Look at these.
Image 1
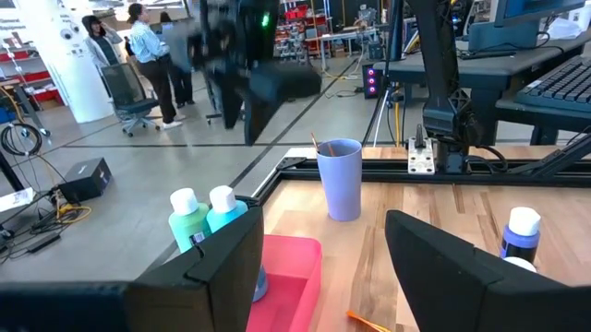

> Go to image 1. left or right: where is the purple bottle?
Right
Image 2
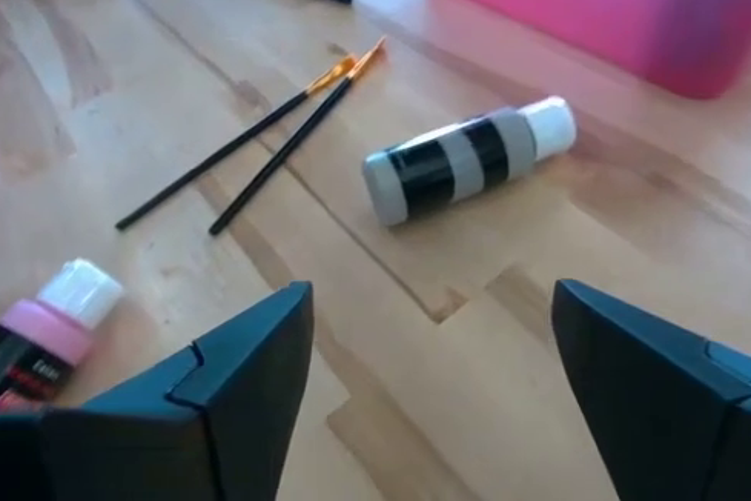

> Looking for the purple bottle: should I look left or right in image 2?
Left
